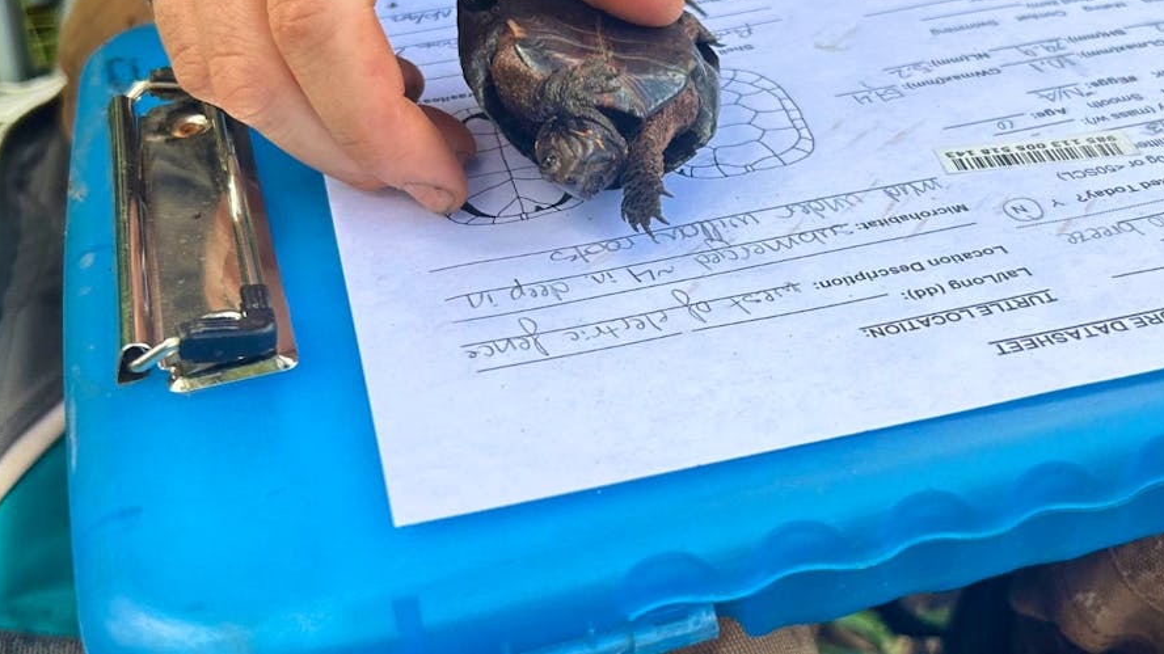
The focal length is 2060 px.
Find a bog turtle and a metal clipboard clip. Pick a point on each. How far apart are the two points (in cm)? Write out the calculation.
Bog turtle: pixel (583, 83), depth ≈ 52.9 cm
Metal clipboard clip: pixel (193, 244), depth ≈ 50.9 cm
Difference in the image plane ≈ 10.4 cm
Depth difference = 52.9 − 50.9 = 2.0 cm
Straight-line distance = √(difference in the image plane² + depth difference²) = √(10.4² + 2.0²) = 10.6 cm
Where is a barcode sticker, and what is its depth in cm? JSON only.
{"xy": [1036, 152], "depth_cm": 54.0}
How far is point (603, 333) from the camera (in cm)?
49.0
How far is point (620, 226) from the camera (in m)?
0.53
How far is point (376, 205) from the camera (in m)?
0.54
